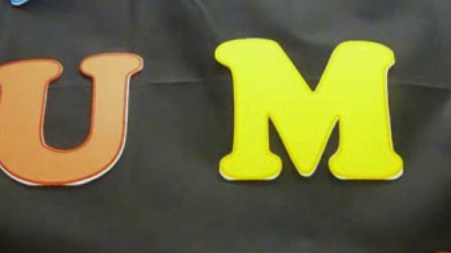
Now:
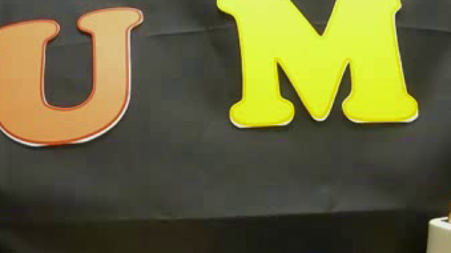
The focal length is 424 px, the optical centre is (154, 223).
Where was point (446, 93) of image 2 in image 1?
[432, 151]
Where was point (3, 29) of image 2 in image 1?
[8, 66]
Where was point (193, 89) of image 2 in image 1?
[186, 139]
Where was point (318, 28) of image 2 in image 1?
[311, 83]
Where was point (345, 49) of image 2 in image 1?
[335, 106]
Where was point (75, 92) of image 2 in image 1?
[72, 134]
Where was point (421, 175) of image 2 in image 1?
[401, 231]
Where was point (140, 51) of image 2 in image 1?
[138, 98]
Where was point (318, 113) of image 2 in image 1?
[305, 169]
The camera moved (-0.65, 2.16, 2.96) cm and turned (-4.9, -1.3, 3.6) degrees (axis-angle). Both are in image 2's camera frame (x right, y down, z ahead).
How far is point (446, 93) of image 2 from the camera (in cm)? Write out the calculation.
In image 1: (432, 151)
Lens distortion: too large to triangulate
Estimated depth ~ 57.8 cm
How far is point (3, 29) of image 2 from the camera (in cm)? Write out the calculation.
In image 1: (8, 66)
Lens distortion: too large to triangulate
Estimated depth ~ 71.2 cm
